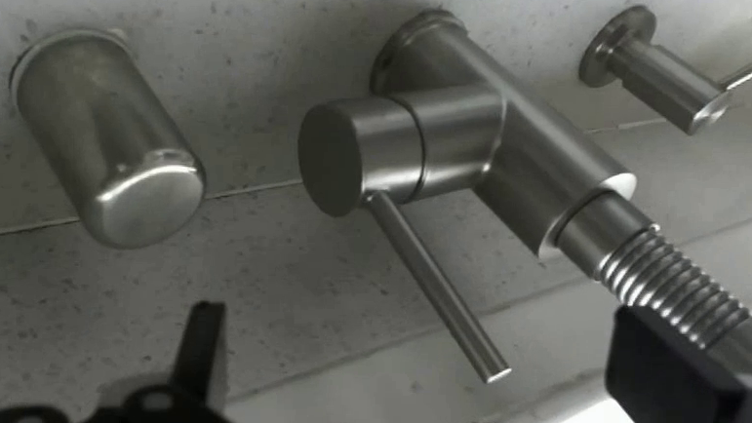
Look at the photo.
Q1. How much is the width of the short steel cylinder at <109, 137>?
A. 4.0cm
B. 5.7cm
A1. A

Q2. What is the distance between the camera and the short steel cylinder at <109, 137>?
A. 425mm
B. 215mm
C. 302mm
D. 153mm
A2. B

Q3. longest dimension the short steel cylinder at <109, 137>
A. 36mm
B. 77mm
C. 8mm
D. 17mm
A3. B

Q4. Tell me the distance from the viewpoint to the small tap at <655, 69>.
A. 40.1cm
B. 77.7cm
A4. A

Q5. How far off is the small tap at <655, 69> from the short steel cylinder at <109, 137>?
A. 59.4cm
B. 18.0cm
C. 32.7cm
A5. C

